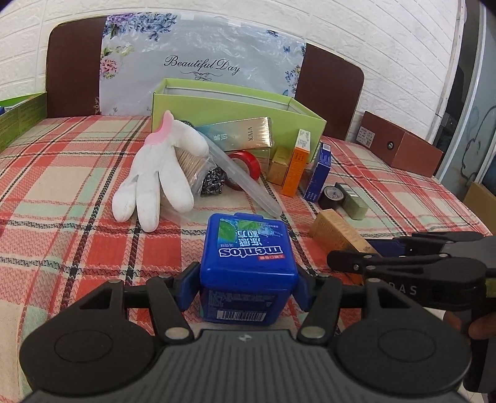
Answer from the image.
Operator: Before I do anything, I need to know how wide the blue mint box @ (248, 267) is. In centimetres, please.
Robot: 5.0 cm
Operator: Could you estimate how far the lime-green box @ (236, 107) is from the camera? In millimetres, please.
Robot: 308 mm
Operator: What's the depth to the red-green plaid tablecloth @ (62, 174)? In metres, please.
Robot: 0.232 m
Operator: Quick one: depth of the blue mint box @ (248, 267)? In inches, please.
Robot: 4.5 in
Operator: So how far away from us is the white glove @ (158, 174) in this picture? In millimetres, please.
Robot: 223 mm
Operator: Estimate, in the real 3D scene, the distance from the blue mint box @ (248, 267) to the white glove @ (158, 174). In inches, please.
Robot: 6.1 in
